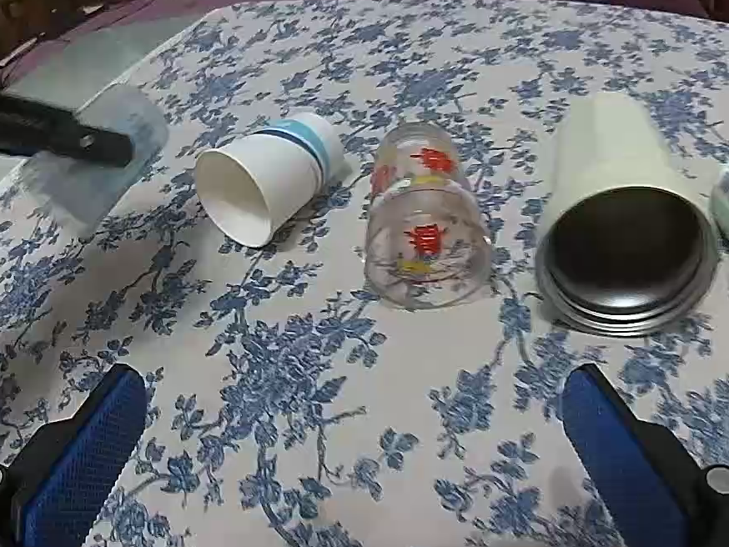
From the camera's view, which of the two is not the rightmost: the translucent plastic cup at (429, 247) or the small white cup at (253, 183)?
Answer: the small white cup
If the small white cup at (253, 183) and the translucent plastic cup at (429, 247) swapped places, on which side of the translucent plastic cup at (429, 247) would the small white cup at (253, 183) then be in the image, right or left?
Answer: right
